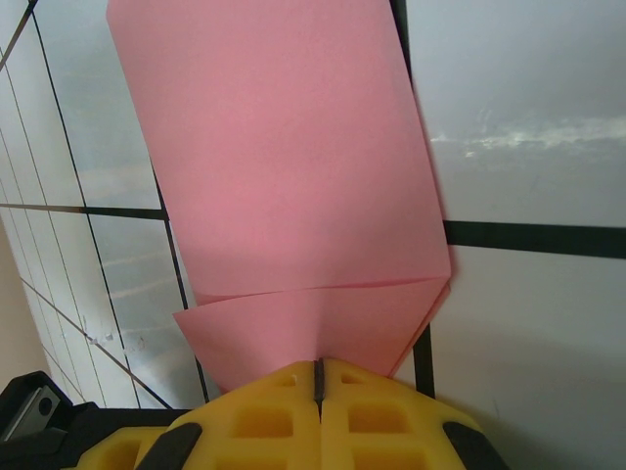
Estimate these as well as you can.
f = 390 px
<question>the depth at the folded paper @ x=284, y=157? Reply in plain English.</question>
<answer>8.6 cm from the camera.</answer>
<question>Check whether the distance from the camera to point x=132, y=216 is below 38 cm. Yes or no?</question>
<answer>Yes</answer>
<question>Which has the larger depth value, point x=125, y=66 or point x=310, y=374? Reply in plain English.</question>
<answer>Point x=125, y=66 is more distant.</answer>
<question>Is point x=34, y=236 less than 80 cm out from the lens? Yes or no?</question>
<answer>Yes</answer>
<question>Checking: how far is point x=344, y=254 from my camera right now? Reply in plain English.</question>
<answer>Roughly 8.0 cm.</answer>
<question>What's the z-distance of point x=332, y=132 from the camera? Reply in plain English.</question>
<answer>7.5 cm from the camera.</answer>
